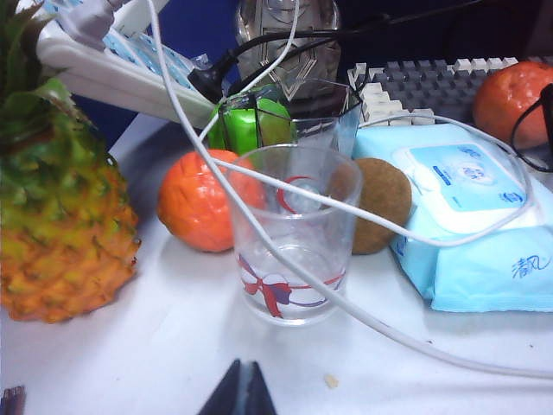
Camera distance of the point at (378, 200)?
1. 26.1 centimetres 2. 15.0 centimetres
1
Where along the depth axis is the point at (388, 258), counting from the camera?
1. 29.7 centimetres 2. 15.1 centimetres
1
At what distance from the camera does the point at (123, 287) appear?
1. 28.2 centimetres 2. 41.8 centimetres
1
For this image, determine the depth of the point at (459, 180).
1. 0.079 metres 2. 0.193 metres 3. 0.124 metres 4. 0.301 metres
4
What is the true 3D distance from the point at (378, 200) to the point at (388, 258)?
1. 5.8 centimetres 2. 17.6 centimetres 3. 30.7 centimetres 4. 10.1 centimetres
1
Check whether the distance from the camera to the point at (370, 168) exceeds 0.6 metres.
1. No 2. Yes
1
